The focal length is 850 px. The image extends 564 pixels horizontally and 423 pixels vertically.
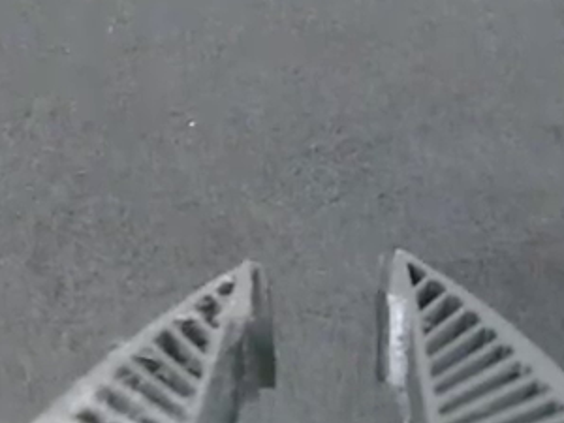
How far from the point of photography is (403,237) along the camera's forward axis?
21.3 centimetres

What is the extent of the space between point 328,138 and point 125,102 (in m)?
0.060

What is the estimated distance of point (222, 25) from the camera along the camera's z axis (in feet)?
0.839

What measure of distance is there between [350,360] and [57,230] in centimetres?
8.4

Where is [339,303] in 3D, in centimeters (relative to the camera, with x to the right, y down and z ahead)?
(1.4, 2.2, 20.6)

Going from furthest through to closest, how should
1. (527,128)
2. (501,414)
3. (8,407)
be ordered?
(527,128), (8,407), (501,414)

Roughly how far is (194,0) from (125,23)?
0.072 ft

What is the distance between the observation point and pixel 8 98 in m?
0.250

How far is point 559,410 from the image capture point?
100 mm

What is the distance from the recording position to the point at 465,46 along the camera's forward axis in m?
0.242

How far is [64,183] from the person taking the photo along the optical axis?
0.233 metres

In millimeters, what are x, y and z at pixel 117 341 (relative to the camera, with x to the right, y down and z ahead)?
(-39, 31, 208)

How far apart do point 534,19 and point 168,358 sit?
0.177 meters

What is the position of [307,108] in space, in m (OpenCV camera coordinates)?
(0.007, -0.029, 0.237)

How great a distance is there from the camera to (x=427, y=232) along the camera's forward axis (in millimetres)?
213

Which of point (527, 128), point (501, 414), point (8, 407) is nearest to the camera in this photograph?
point (501, 414)

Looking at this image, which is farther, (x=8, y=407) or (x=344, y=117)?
(x=344, y=117)

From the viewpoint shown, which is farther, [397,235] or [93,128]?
[93,128]

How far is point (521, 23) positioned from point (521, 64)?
1.6 cm

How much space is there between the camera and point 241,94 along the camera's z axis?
24.2 centimetres

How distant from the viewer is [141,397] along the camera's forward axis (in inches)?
4.06

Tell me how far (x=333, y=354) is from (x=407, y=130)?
66 mm
